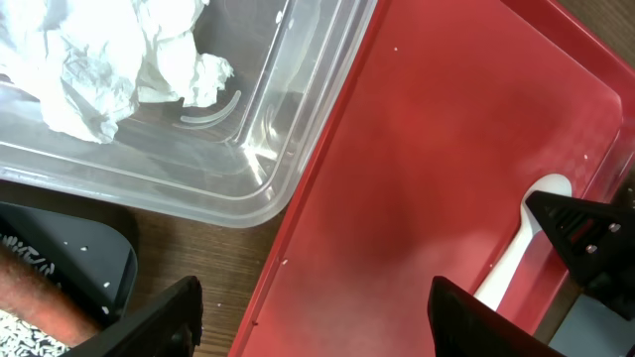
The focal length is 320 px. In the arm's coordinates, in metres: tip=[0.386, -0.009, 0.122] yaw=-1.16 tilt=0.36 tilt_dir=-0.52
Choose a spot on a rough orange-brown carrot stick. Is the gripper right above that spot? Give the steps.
Rough orange-brown carrot stick: at (34, 300)
Spot straight below the gripper: (260, 182)
Error right in the image ≈ -0.130 m
Error up in the image ≈ -0.056 m
Image right, in the arm's axes = (cos(yaw), sin(yaw)) = (cos(-1.16), sin(-1.16)) = (0.399, -0.917)
Image up, in the arm's axes = (-sin(yaw), cos(yaw)) = (0.917, 0.399)
Move = error right * image right + error up * image up = -0.130 * (0.399, -0.917) + (-0.056) * (0.917, 0.399) = (-0.103, 0.097) m
New position = tip + move = (0.386, -0.009) + (-0.103, 0.097) = (0.283, 0.088) m
Length of the move = sqrt((-0.103)^2 + 0.097^2) = 0.141 m
Lined up (within 0.02 m)? 0.141 >= 0.02, so no
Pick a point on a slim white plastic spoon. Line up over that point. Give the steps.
Slim white plastic spoon: at (554, 183)
Spot straight below the gripper: (260, 182)
Error right in the image ≈ 0.272 m
Error up in the image ≈ -0.018 m
Image right, in the arm's axes = (cos(yaw), sin(yaw)) = (cos(-1.16), sin(-1.16)) = (0.399, -0.917)
Image up, in the arm's axes = (-sin(yaw), cos(yaw)) = (0.917, 0.399)
Move = error right * image right + error up * image up = 0.272 * (0.399, -0.917) + (-0.018) * (0.917, 0.399) = (0.092, -0.257) m
New position = tip + move = (0.386, -0.009) + (0.092, -0.257) = (0.478, -0.266) m
Length of the move = sqrt(0.092^2 + (-0.257)^2) = 0.273 m
Lined up before the move (within 0.02 m)? 0.273 >= 0.02, so no
